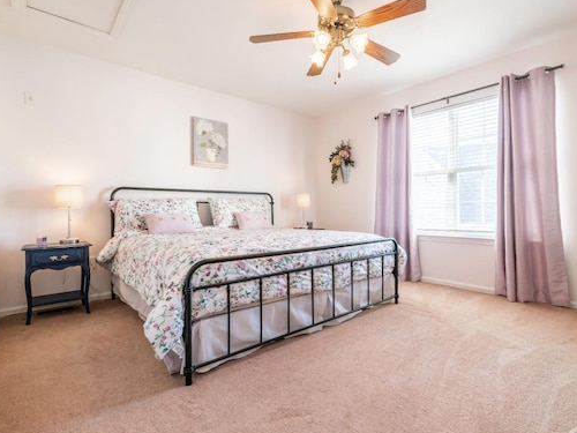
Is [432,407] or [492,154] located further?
[492,154]

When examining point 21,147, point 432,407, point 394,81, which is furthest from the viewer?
point 394,81

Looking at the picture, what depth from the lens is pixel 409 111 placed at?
3.92 m

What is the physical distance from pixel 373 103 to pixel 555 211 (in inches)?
107

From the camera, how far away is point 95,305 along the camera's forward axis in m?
3.42

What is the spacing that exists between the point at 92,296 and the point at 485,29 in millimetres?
4711

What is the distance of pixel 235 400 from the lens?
1617 mm

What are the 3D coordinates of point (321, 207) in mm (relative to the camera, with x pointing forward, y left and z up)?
(5412, -600, 163)

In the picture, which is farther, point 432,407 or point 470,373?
point 470,373

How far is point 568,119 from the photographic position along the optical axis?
2.68 metres

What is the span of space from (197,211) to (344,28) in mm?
2722

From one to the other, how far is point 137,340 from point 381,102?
4032 mm

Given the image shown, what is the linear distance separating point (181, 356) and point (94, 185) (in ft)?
8.43

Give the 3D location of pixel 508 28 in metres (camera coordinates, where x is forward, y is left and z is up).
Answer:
(2.60, -1.97, 1.69)

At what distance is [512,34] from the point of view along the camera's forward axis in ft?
8.79

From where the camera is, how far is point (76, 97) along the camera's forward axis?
3487 millimetres

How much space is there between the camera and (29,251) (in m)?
2.89

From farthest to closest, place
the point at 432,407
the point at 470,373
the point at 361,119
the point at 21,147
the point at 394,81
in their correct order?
the point at 361,119
the point at 394,81
the point at 21,147
the point at 470,373
the point at 432,407

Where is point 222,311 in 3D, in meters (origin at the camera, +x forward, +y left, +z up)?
(1.94, 0.39, -0.57)

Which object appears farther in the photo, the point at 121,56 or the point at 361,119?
the point at 361,119

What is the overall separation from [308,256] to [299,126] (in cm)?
350

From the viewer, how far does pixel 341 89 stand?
4.18 m

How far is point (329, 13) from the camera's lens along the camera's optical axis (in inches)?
82.3
